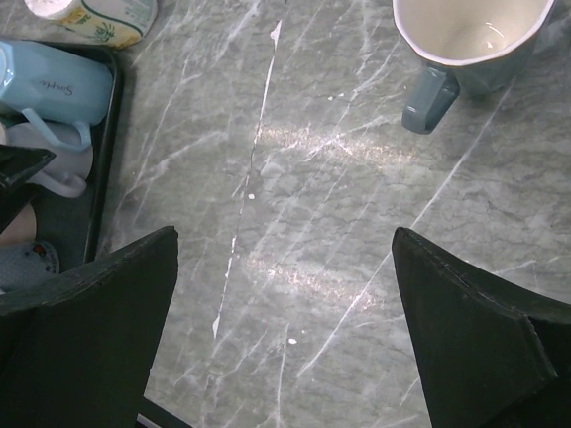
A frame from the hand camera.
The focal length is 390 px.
**Question:** If you numbered the handle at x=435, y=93 and the blue mug from left to right, which would get number 1: the blue mug or the handle?
**Answer:** The blue mug.

**Question:** Would a gripper moving from the handle to the blue mug need to go leftward in the frame?
**Answer:** Yes.

**Question:** Under the convention that brightness falls off with distance from the lens in a depth image, which object shows up more brightly, the handle or the blue mug?
**Answer:** The handle.

